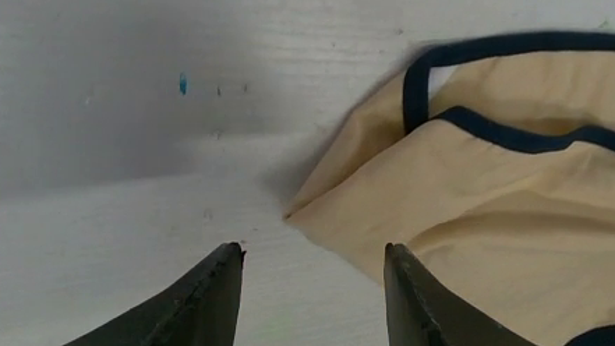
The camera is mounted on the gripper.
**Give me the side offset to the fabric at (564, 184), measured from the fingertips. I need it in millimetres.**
101 millimetres to the right.

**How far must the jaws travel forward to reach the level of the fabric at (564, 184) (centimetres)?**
Approx. 6.4 centimetres.

